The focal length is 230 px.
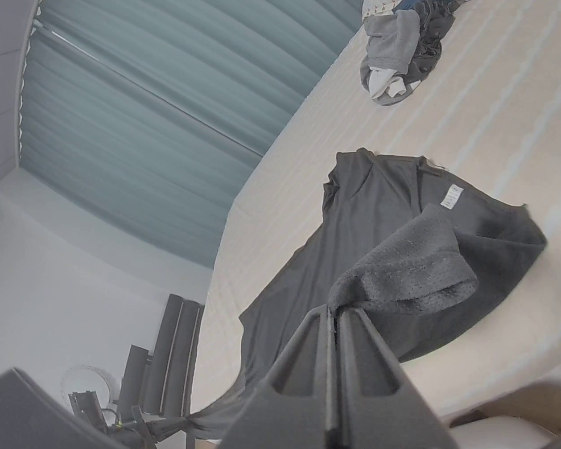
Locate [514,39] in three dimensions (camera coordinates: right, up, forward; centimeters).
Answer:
(35.7, 28.3, 16.9)

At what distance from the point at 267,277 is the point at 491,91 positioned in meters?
0.65

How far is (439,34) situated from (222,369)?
1083 mm

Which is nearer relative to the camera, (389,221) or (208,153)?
(389,221)

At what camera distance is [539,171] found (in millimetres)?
140

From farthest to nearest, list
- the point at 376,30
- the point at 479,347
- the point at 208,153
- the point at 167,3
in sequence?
the point at 208,153 → the point at 167,3 → the point at 376,30 → the point at 479,347

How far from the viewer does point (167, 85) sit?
1516 mm

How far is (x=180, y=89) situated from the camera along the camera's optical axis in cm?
154.0

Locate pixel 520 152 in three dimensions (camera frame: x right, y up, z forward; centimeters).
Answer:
(26.6, 7.2, 16.3)

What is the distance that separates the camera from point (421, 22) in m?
0.33

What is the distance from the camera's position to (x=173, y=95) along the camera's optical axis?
5.150 ft

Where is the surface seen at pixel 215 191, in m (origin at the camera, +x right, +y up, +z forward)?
(-0.610, 0.294, 2.161)

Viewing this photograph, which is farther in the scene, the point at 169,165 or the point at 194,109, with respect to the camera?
the point at 169,165

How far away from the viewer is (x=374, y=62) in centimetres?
37.9

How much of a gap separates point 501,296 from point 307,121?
989 mm

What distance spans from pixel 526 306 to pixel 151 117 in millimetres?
2216

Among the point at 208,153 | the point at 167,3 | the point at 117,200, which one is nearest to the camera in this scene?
the point at 167,3

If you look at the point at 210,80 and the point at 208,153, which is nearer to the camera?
the point at 210,80

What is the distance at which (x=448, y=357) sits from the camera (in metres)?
0.18

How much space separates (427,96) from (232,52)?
60.07 inches

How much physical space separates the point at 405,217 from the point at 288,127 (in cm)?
116.5

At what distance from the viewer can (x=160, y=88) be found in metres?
1.53

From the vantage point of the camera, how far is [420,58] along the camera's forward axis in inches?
12.89
